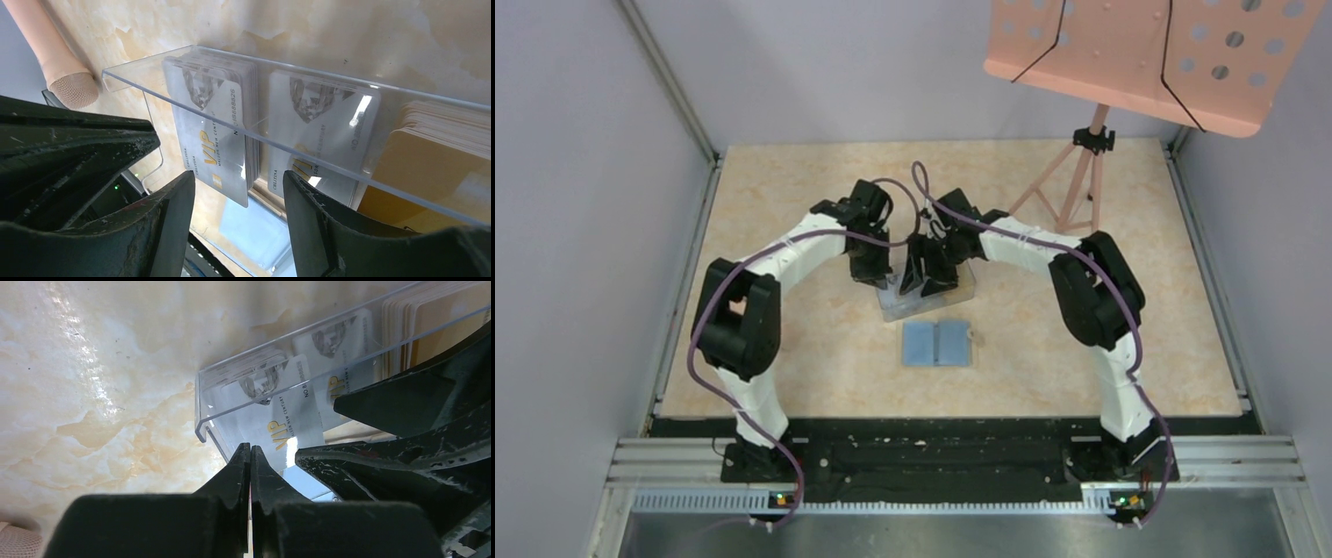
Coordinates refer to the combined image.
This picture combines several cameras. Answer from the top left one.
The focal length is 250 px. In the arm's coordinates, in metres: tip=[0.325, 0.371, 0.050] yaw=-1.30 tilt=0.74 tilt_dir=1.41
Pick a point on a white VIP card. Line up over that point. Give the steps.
White VIP card: at (212, 143)
Going straight down, the gripper lands at: (242, 172)
Gap right in the image ≈ -0.023 m
Gap up in the image ≈ 0.012 m
Image right, in the arm's axes = (cos(yaw), sin(yaw)) = (cos(-1.30), sin(-1.30)) = (0.267, -0.964)
Image up, in the arm's axes = (-sin(yaw), cos(yaw)) = (0.964, 0.267)
Move = gap right * image right + gap up * image up = -0.023 * (0.267, -0.964) + 0.012 * (0.964, 0.267) = (0.005, 0.025) m
Goal = tip + move = (0.325, 0.371) + (0.005, 0.025) = (0.330, 0.396) m
Length of the move = sqrt(0.005^2 + 0.025^2) = 0.025 m
Lined up already (within 0.02 m)? 0.025 >= 0.02, so no
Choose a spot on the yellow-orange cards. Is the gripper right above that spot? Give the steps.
Yellow-orange cards: at (431, 155)
Going straight down, the gripper lands at: (242, 172)
Gap right in the image ≈ 0.080 m
Gap up in the image ≈ 0.056 m
Image right, in the arm's axes = (cos(yaw), sin(yaw)) = (cos(-1.30), sin(-1.30)) = (0.267, -0.964)
Image up, in the arm's axes = (-sin(yaw), cos(yaw)) = (0.964, 0.267)
Move = gap right * image right + gap up * image up = 0.080 * (0.267, -0.964) + 0.056 * (0.964, 0.267) = (0.075, -0.062) m
Goal = tip + move = (0.325, 0.371) + (0.075, -0.062) = (0.400, 0.309) m
Length of the move = sqrt(0.075^2 + (-0.062)^2) = 0.097 m
Lined up (within 0.02 m)? 0.097 >= 0.02, so no
